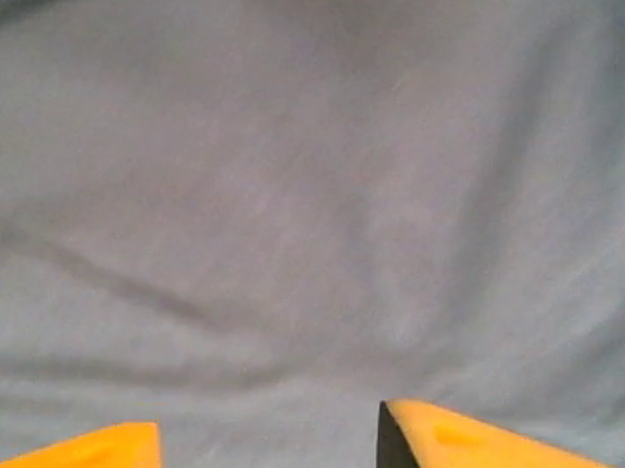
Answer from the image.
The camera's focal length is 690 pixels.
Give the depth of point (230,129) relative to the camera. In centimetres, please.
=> Around 15.4 cm.
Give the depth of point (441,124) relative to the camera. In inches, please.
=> It's roughly 6.4 in from the lens.
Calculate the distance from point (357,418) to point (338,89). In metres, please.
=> My estimate is 0.088 m.
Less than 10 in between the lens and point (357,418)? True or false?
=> true
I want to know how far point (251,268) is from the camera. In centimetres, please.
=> The depth is 16.7 cm.
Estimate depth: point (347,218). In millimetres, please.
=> Somewhere near 166 mm.
